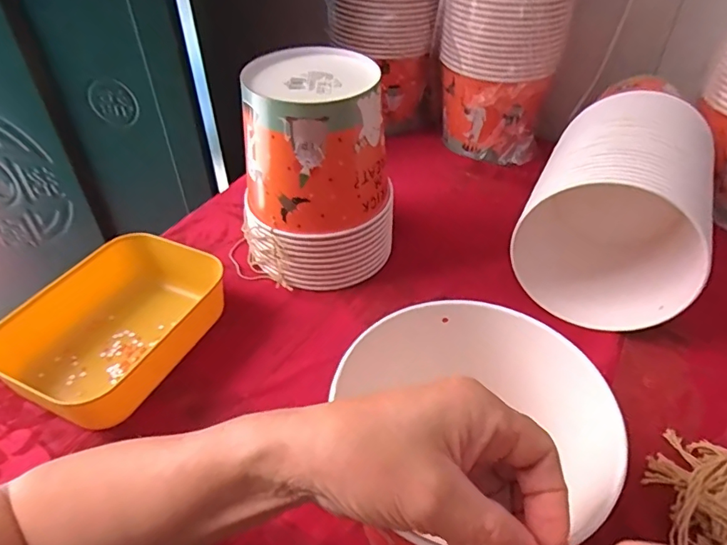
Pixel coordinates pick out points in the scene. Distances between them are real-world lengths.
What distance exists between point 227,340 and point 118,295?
5.19 inches

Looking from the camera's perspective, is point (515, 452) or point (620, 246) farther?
point (620, 246)

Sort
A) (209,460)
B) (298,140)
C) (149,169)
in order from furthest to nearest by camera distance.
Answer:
(149,169), (298,140), (209,460)

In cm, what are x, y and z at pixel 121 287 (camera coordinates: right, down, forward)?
(-25.7, 1.6, 52.6)

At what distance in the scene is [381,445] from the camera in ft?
0.67

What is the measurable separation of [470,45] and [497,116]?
0.11 metres

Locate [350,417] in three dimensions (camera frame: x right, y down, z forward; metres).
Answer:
(-0.006, 0.063, 0.214)

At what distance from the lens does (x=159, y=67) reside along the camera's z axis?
0.63 m

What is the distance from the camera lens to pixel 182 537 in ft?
0.84

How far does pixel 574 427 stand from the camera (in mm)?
282

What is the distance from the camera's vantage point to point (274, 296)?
1.771 feet

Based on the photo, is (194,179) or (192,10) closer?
(192,10)

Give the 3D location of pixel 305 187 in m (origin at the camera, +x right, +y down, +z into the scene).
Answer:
(-0.055, -0.081, 0.468)

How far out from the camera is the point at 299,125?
435 mm

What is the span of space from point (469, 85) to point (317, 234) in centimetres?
34.4

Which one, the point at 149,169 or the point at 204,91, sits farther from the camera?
the point at 149,169

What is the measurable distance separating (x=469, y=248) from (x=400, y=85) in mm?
290

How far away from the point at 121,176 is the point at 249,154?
1.527 ft

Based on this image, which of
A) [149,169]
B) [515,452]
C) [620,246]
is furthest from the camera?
[149,169]

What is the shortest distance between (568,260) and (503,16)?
31.2 centimetres

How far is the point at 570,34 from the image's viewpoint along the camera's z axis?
69.5cm

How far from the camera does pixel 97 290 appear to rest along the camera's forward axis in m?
0.51

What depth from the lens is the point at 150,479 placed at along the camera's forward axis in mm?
254
